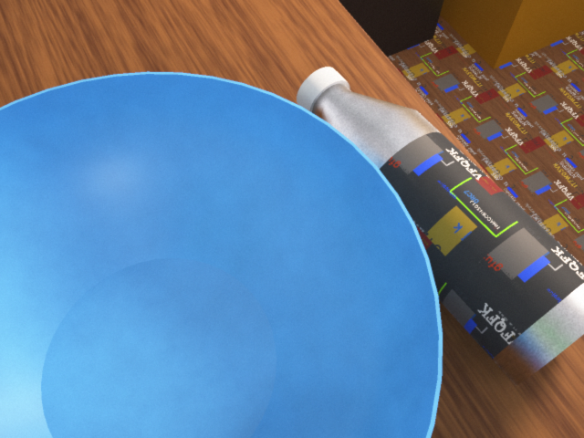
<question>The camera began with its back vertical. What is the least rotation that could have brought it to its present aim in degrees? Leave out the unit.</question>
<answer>60</answer>
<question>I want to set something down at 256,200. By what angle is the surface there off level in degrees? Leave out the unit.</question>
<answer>43</answer>
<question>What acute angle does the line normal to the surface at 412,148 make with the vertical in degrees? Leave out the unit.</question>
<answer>5</answer>
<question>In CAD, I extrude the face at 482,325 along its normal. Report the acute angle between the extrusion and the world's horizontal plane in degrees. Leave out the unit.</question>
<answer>14</answer>
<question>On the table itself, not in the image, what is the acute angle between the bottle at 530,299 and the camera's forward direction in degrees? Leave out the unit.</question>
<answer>35</answer>
